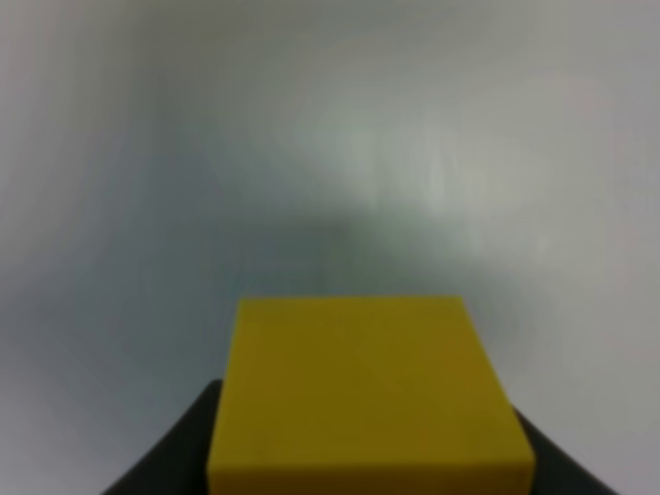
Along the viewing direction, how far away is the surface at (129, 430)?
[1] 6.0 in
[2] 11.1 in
1
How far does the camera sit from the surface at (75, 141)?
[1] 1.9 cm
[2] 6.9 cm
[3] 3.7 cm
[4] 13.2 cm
4
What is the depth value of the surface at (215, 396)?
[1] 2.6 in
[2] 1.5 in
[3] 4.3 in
3
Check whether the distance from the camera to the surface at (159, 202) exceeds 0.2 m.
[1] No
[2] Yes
1
